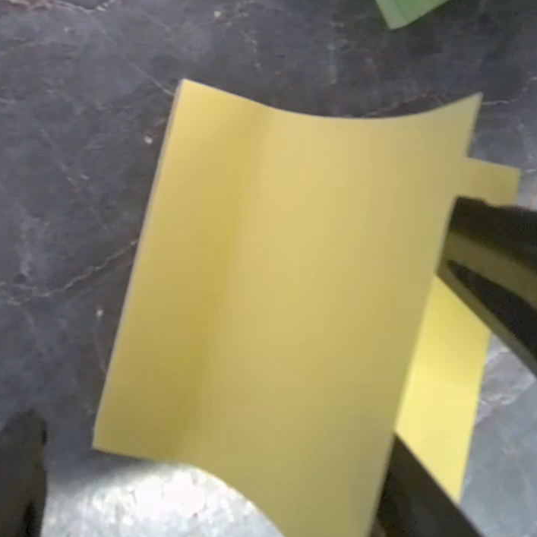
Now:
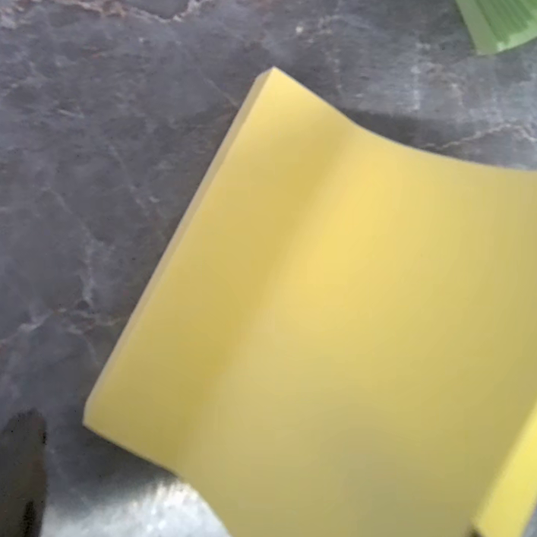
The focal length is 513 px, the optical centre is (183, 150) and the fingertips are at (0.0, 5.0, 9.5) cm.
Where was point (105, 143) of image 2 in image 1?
[36, 126]
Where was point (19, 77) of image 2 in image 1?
out of view
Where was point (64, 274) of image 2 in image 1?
[2, 250]
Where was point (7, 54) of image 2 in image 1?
out of view
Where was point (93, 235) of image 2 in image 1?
[27, 212]
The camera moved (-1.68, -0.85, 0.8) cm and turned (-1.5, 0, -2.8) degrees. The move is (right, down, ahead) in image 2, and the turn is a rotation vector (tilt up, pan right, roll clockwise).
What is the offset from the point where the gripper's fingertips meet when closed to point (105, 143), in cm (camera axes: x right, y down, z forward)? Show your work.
Match in image 1: (36, 126)
Lens distortion: small
Corrected for the turn = (36, 126) rotated by (1.5, 0, 2.8) degrees = (37, 105)
Shift in x = 37 - 105 = -68 px
Pixels from centre = 37 - 183 = -146 px
Depth = (focal length * move right - pixels from centre * move ahead) / shift = (513 * (-1.68) - (-146) * 0.8) / (-68) = (-861.84 - (-116.8)) / (-68) = -745.04 / (-68) = 11.0 cm
Right of the camera = (x - centre x) * depth / focal length = (105 - 183) * 11.0 / 513 = -1.7 cm
Down from the camera = (y - centre y) * depth / focal length = (143 - 150) * 11.0 / 513 = -0.2 cm
Offset = (right, down, depth) - fingertips = (-1.7, -0.2, 11.0) - (0.0, 5.0, 9.5) = (-1.7, -5.2, 1.5) cm
Is that point where the fingertips would close? no
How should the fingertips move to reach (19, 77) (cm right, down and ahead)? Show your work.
Match in image 1: out of view, so can't triangulate
Estimated depth ≈ 10.6 cm
Right of the camera = (x - centre x) * depth / focal length = (19 - 183) * 10.6 / 513 = -3.4 cm
Down from the camera = (y - centre y) * depth / focal length = (77 - 150) * 10.6 / 513 = -1.5 cm
Offset = (right, down, depth) - fingertips = (-3.4, -1.5, 10.6) - (0.0, 5.0, 9.5) = (-3.4, -6.5, 1.1) cm
Is that point where the fingertips would close? no
